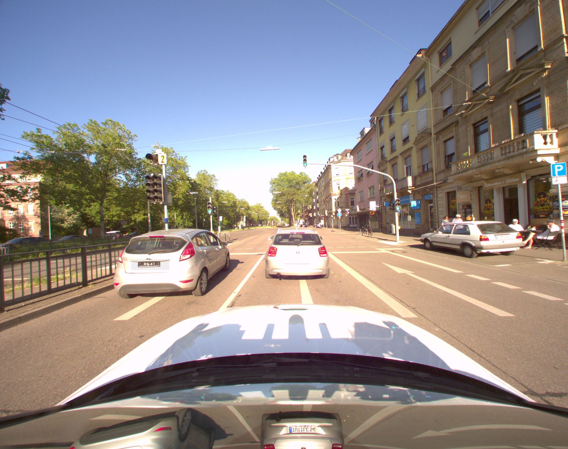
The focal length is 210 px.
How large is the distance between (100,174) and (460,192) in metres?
41.6

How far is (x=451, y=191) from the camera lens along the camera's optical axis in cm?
1499

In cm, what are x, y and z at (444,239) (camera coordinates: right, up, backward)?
(723, -76, -981)

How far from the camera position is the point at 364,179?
101ft

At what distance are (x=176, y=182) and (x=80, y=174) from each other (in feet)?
63.7

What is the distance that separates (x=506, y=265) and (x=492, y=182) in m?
6.83

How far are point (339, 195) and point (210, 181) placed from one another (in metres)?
37.5

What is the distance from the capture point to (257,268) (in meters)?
7.29

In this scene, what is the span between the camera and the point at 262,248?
12.8 metres

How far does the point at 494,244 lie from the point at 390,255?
11.6 feet

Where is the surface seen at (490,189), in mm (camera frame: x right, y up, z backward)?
(12368, 2002, -12999)

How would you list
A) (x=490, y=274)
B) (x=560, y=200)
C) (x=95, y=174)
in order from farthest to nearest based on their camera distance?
(x=95, y=174) > (x=560, y=200) > (x=490, y=274)

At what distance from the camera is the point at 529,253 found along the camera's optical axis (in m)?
8.42

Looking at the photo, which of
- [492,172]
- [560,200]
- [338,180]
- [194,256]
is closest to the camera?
[194,256]

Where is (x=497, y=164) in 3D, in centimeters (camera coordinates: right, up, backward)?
(1019, 282, -1036)

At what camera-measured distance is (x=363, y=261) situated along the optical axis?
8489mm

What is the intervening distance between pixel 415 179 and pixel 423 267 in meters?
14.3

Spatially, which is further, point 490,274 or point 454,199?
point 454,199

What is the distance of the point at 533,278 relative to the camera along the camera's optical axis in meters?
5.56

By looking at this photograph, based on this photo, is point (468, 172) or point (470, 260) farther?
point (468, 172)

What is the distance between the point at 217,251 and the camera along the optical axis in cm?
586

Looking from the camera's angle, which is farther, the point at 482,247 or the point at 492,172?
the point at 492,172

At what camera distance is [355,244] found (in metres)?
14.9
